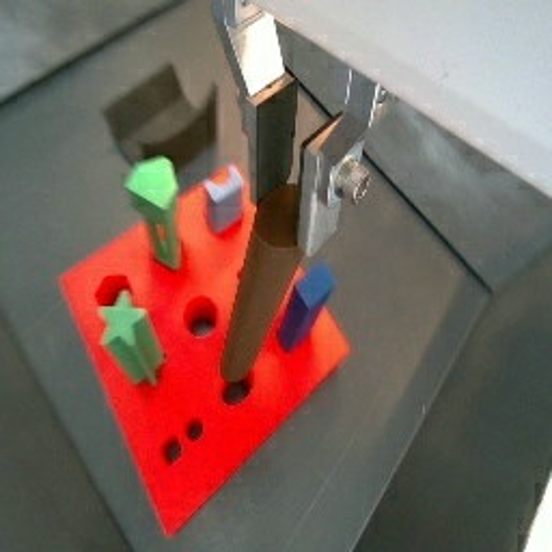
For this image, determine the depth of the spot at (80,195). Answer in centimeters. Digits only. 45
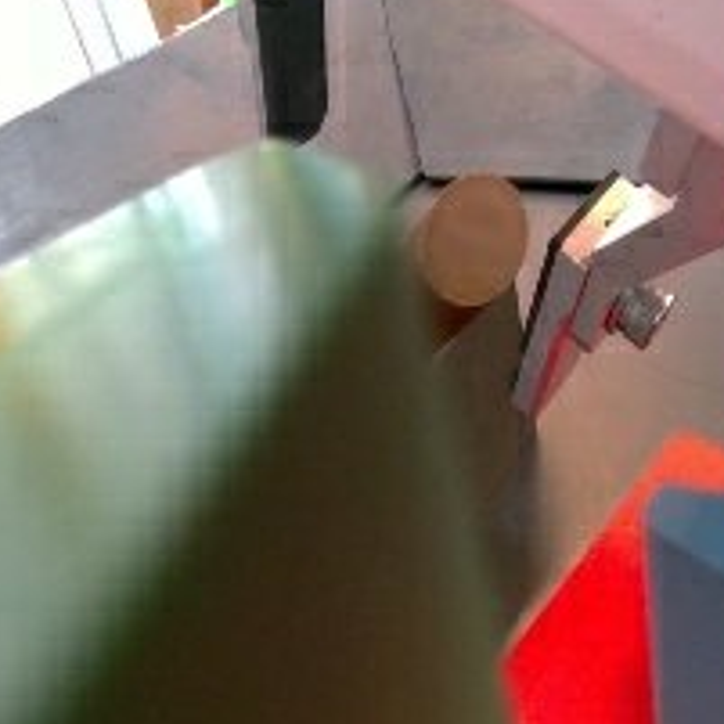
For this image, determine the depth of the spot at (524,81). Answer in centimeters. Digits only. 42
